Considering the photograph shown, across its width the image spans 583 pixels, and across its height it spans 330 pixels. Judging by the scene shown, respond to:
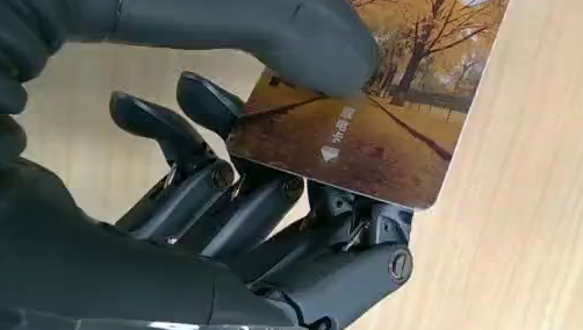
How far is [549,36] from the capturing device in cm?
21.2

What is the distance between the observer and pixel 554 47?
21.5cm

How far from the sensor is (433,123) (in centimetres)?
11.5

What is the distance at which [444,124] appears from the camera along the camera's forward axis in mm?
114

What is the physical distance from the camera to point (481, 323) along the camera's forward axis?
0.880 ft

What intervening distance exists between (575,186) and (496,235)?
5.0cm

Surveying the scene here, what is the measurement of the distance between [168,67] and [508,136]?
15.3 cm

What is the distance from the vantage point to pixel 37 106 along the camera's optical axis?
0.599 feet

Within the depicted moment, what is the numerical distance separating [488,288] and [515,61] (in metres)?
0.123

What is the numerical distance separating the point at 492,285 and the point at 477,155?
80 millimetres

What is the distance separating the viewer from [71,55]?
0.581ft

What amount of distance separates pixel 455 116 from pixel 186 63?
107mm

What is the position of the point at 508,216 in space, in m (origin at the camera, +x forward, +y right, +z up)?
(0.244, 0.111, -0.027)

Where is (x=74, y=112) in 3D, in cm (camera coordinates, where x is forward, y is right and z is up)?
(18.5, -7.3, 1.8)

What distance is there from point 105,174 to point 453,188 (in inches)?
5.84

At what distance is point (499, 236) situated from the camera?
0.815 ft

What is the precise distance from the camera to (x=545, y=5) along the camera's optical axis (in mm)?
206

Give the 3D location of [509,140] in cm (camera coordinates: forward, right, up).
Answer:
(22.8, 10.4, 1.2)
